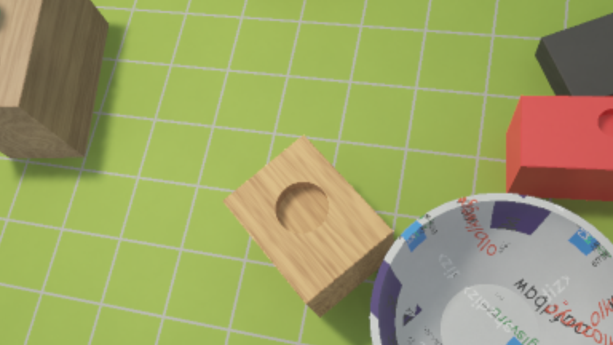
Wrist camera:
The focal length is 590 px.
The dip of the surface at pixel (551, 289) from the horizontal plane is 47 degrees.
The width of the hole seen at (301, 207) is 3.0 centimeters.
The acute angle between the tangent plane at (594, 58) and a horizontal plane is 0 degrees.
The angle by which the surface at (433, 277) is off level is 49 degrees.
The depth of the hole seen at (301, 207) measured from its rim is 1.0 centimeters.
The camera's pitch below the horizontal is 67 degrees.
